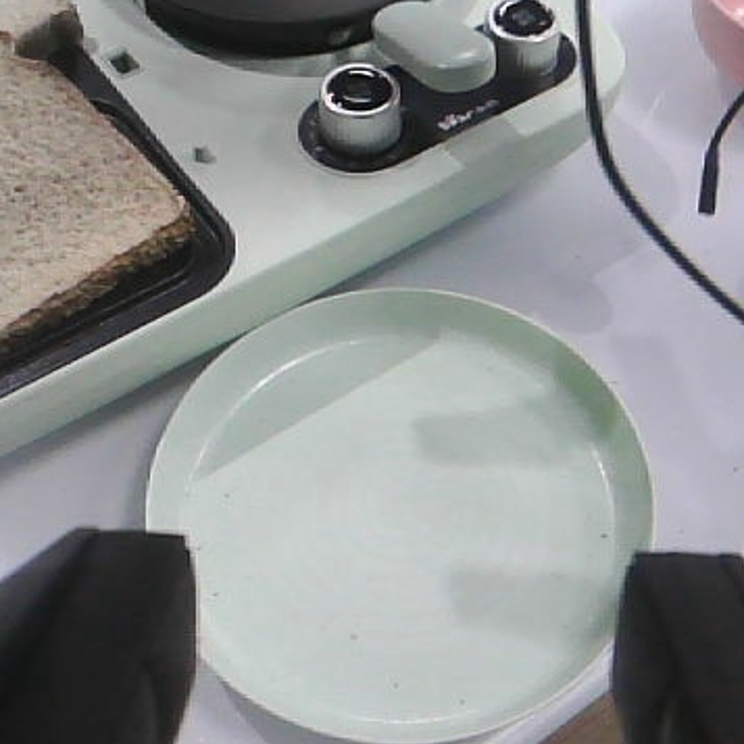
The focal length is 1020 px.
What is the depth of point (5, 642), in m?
0.09
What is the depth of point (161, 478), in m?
0.38
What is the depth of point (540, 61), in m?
0.44
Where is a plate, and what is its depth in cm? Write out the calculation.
Location: (401, 478)
Opposite edges: (319, 301), (494, 728)
Size in the image = √((494 − 319)² + (728 − 301)²) = 461 px
True size ≈ 17.9 cm
Distance from the camera = focal length × true size / size in the image = 1020 × 17.9 / 461 = 39.6 cm
